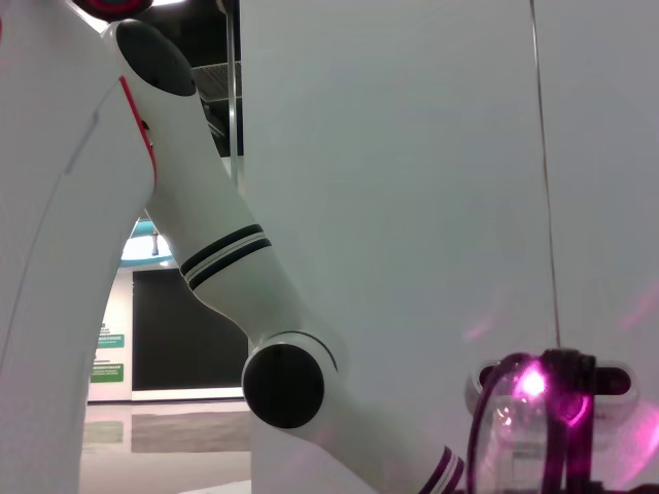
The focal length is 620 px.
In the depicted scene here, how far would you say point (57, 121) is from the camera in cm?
28.7

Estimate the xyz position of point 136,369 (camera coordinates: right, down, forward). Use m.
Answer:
(-1.815, 1.098, 5.694)

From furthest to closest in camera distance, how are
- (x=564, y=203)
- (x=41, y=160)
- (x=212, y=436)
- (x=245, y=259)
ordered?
1. (x=212, y=436)
2. (x=564, y=203)
3. (x=245, y=259)
4. (x=41, y=160)

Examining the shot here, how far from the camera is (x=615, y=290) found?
27.10 inches

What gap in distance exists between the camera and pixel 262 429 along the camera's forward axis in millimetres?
759

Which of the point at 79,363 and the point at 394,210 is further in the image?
the point at 394,210

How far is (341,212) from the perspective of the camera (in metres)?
0.75

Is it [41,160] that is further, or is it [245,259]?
[245,259]

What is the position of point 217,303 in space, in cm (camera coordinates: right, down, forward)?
(-8.2, 3.7, 42.9)

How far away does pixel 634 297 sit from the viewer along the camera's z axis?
0.69 m

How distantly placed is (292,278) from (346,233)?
8.6cm

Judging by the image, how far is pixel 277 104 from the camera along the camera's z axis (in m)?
0.78

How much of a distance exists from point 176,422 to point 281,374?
16.502 feet

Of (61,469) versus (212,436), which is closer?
(61,469)

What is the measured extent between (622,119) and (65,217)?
603 mm

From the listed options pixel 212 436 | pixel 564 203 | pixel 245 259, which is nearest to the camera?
pixel 245 259

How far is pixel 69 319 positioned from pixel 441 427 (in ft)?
1.71

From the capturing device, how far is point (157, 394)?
563.2cm

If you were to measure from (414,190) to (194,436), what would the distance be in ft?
14.51

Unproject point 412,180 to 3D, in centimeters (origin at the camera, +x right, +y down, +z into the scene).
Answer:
(9.0, -8.1, 73.6)

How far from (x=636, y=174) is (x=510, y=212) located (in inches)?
5.43

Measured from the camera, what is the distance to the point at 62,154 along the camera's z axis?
0.956 ft

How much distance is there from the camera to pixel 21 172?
261 millimetres
